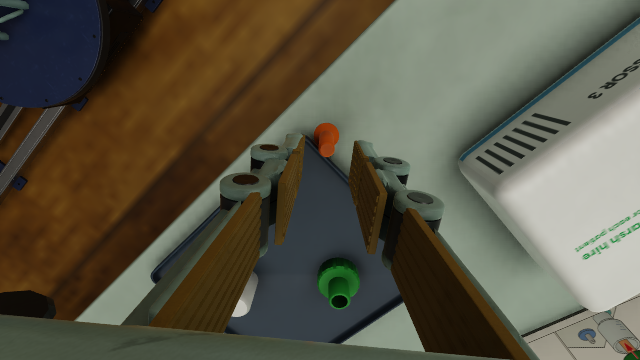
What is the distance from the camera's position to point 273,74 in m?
1.027

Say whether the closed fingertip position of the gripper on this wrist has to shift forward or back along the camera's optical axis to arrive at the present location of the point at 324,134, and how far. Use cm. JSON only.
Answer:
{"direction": "forward", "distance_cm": 6.5}

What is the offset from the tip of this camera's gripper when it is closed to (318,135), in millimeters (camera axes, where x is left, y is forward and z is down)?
(6, 82, -34)

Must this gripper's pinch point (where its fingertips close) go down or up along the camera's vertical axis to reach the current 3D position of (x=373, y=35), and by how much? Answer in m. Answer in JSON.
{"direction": "up", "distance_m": 0.115}

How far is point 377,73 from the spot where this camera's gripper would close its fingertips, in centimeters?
11.9

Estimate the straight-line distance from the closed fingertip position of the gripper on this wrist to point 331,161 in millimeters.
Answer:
88

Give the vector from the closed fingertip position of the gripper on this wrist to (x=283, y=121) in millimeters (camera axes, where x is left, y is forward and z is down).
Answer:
(39, 84, -48)

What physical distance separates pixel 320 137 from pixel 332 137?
1.0 cm

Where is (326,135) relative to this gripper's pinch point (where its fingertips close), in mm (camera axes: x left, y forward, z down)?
(-1, 60, -31)

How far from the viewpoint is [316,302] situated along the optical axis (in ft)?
1.174

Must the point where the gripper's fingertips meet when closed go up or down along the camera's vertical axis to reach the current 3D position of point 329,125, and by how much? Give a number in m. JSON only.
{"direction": "up", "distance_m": 0.044}

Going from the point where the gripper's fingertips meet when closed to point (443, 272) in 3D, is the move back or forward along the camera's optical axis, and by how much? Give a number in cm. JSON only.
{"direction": "back", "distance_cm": 11.2}

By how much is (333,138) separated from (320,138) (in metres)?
0.013

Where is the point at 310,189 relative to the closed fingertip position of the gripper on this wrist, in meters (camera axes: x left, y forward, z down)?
(0.014, 0.105, 0.016)

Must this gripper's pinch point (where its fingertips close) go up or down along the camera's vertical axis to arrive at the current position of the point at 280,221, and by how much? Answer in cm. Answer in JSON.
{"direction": "down", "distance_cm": 2.5}

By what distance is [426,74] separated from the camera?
0.267 metres

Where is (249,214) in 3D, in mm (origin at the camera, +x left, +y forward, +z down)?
(25, 106, 12)

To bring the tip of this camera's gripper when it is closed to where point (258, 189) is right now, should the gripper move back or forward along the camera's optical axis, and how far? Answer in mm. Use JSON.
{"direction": "back", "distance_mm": 80}

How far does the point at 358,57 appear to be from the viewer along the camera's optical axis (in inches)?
10.35

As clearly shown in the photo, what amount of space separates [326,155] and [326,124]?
4.9 cm
